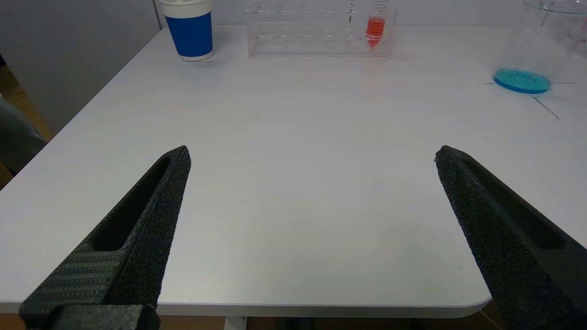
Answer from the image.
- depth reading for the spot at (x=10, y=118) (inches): 41
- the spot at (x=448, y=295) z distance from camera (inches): 8
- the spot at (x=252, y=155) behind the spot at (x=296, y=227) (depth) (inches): 3
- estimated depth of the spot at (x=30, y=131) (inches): 44
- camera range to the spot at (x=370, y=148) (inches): 13
